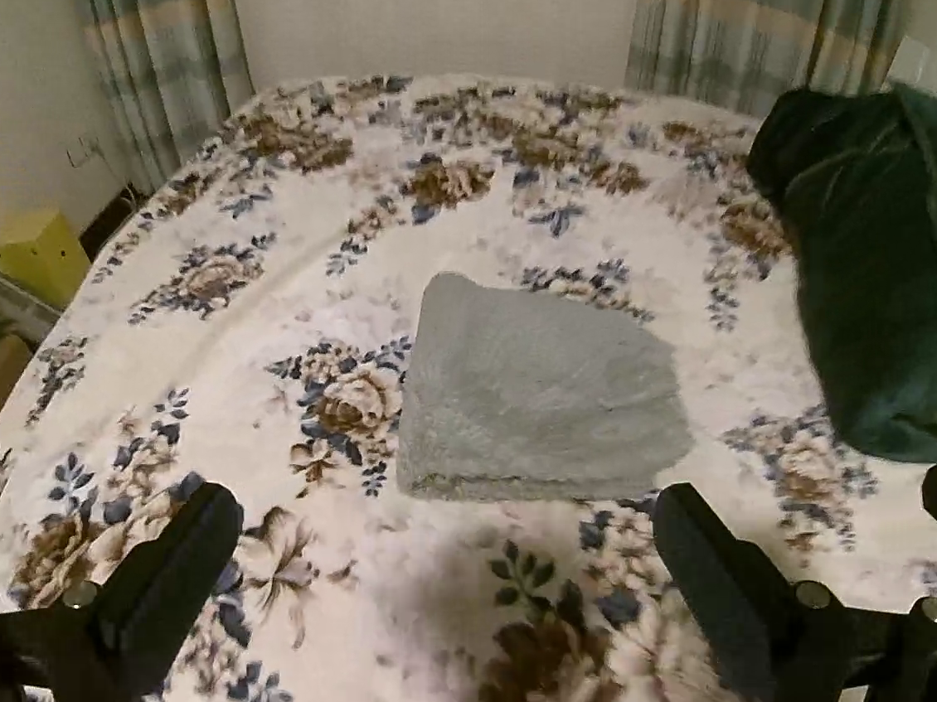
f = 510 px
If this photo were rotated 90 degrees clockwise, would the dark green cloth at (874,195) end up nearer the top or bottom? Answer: bottom
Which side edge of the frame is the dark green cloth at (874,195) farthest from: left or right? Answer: left
